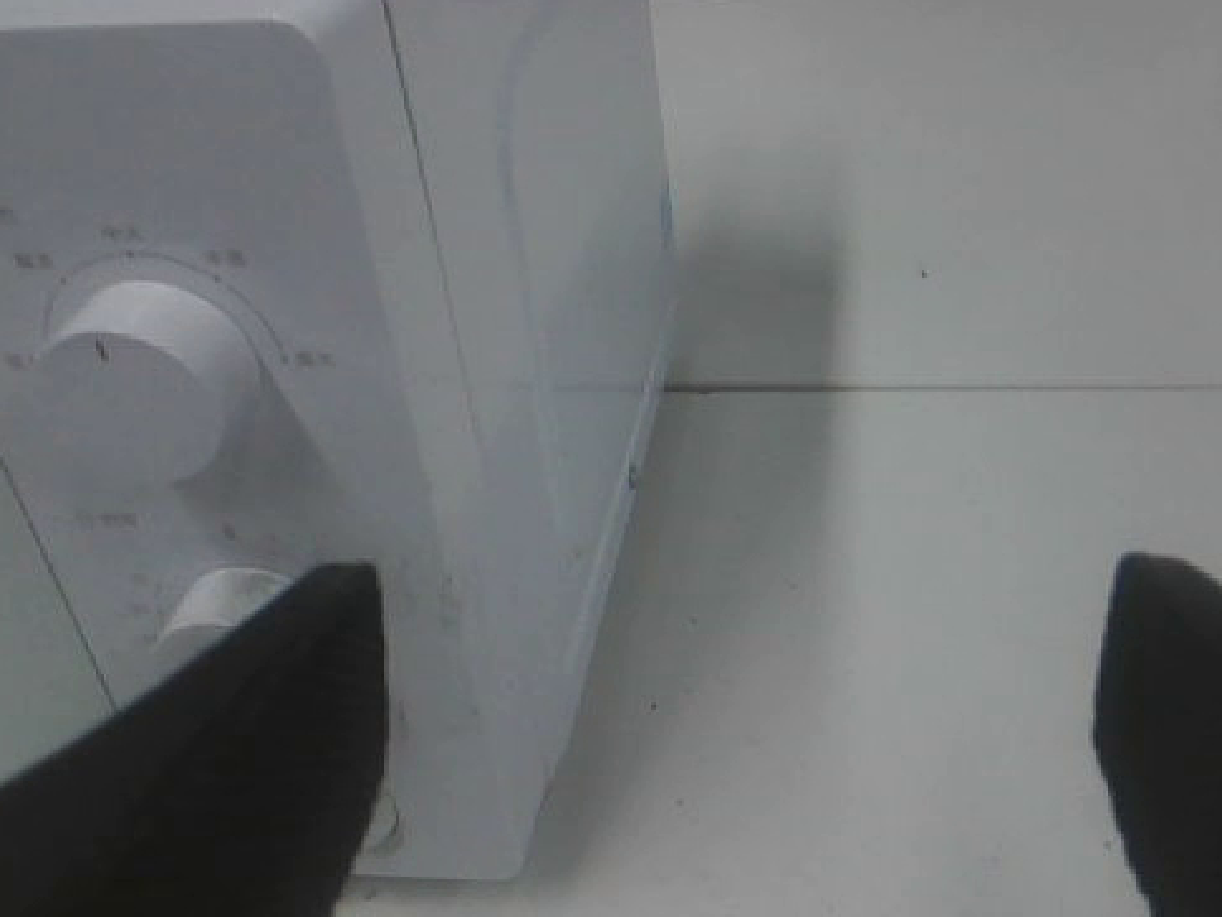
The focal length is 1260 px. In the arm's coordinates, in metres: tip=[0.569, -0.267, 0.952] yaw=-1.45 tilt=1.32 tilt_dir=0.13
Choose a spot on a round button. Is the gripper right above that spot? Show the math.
Round button: pixel (147, 382)
Spot straight below the gripper: below the image
Error right in the image ≈ -0.109 m
Error up in the image ≈ 0.107 m
Image right, in the arm's axes = (cos(yaw), sin(yaw)) = (cos(-1.45), sin(-1.45)) = (0.121, -0.993)
Image up, in the arm's axes = (-sin(yaw), cos(yaw)) = (0.993, 0.121)
Move = error right × image right + error up × image up = -0.109 × (0.121, -0.993) + 0.107 × (0.993, 0.121) = (0.093, 0.121) m
Goal = tip + move = (0.569, -0.267) + (0.093, 0.121) = (0.662, -0.146) m
Length of the move = √(0.093² + 0.121²) = 0.153 m
Lined up (within 0.02 m)? 0.153 ≥ 0.02, so no
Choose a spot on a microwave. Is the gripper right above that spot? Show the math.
Microwave: pixel (304, 208)
Spot straight below the gripper: below the image
Error right in the image ≈ -0.078 m
Error up in the image ≈ 0.122 m
Image right, in the arm's axes = (cos(yaw), sin(yaw)) = (cos(-1.45), sin(-1.45)) = (0.121, -0.993)
Image up, in the arm's axes = (-sin(yaw), cos(yaw)) = (0.993, 0.121)
Move = error right × image right + error up × image up = -0.078 × (0.121, -0.993) + 0.122 × (0.993, 0.121) = (0.112, 0.092) m
Goal = tip + move = (0.569, -0.267) + (0.112, 0.092) = (0.681, -0.175) m
Length of the move = √(0.112² + 0.092²) = 0.145 m
Lined up (within 0.02 m)? 0.145 ≥ 0.02, so no
